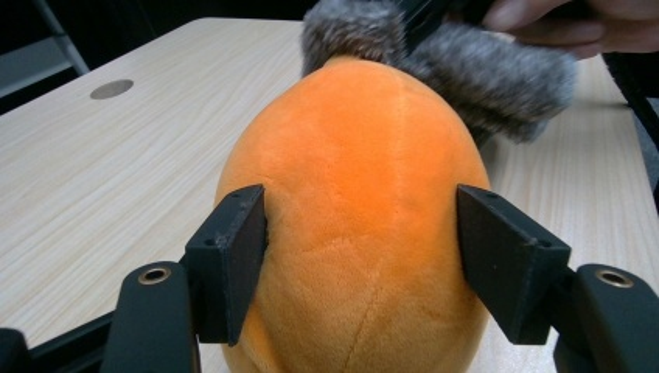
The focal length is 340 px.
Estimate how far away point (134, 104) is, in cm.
36.6
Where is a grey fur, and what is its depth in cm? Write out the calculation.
Pixel: (502, 81)
Edge pixels: (305, 29), (565, 106)
Size in the image = sqrt((565 - 305)**2 + (106 - 29)**2) = 271 px
Physical size ~ 12.5 cm
Distance = focal length * physical size / size in the image = 340 * 12.5 / 271 = 15.7 cm
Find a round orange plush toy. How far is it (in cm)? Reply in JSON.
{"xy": [358, 151], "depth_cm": 9.0}
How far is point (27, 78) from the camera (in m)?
1.571
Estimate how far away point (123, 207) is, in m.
0.247
